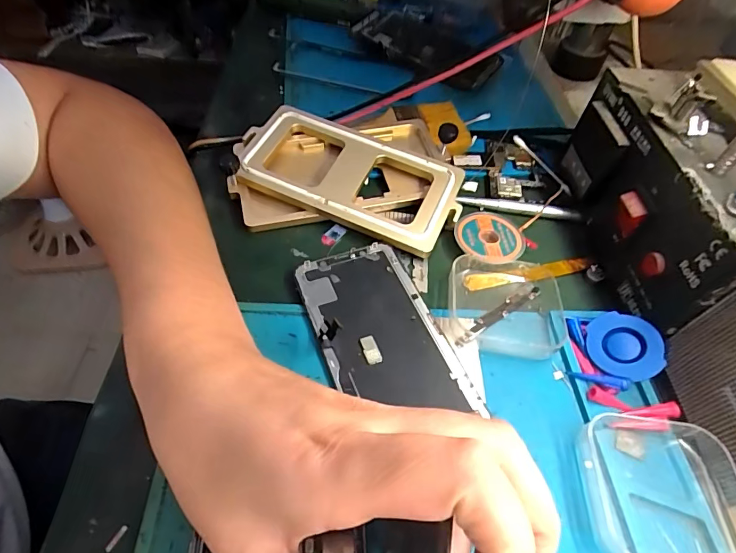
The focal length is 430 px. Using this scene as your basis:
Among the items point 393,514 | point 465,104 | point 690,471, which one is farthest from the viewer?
point 465,104

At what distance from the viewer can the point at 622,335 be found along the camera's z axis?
0.241 m

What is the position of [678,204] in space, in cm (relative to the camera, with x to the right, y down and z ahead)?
(15.5, -3.6, 22.3)

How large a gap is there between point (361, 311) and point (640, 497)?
0.156 m

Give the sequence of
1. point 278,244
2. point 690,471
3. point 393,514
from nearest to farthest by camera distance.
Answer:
point 393,514 < point 690,471 < point 278,244

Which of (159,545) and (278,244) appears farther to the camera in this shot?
(278,244)

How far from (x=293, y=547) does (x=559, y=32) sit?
0.427 metres

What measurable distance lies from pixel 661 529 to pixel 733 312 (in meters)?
0.102

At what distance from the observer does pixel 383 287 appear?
258mm

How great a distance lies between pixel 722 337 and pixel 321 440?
198 mm

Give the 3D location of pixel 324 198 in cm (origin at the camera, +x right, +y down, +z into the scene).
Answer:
(-3.0, -5.4, 28.9)

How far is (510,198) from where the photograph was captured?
1.056 feet

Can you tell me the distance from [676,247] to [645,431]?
0.303 ft

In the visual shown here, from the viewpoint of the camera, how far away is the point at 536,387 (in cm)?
23.6

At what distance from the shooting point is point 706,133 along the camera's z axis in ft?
0.782

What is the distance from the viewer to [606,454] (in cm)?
21.3

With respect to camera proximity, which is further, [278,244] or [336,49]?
[336,49]

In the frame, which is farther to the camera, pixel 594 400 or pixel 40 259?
pixel 40 259

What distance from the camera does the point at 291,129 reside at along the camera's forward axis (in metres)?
0.320

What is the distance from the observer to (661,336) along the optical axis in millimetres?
239

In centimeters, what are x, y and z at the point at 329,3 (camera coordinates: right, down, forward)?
(-4.4, -30.4, 46.9)

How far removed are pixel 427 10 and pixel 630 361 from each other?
16.72 inches

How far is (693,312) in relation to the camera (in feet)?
0.721
